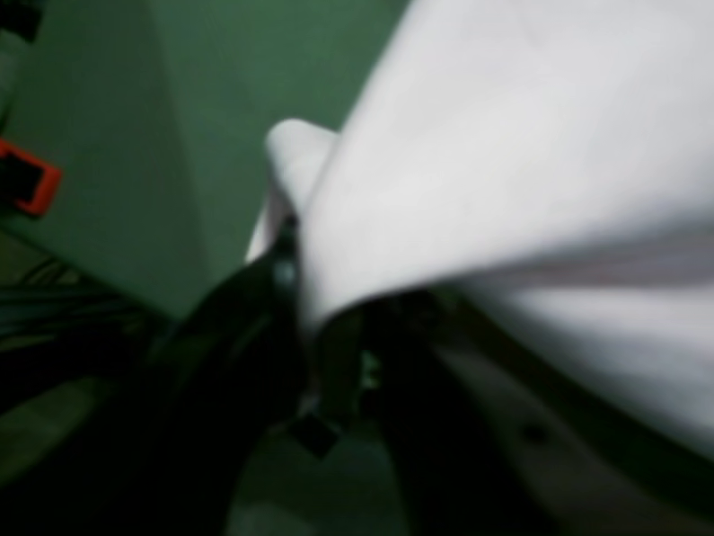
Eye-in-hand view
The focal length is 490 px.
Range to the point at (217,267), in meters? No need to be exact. Somewhere near 0.24 meters.
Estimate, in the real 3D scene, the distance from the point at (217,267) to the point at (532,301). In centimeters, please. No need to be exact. About 16 centimeters.
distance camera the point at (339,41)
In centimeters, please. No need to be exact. It's about 23 centimeters away.
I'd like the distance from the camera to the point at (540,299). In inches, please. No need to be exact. Estimated at 5 inches.
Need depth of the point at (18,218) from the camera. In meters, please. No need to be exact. The point at (18,218) sits about 0.26 meters away.
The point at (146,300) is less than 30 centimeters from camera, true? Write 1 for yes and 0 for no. 1
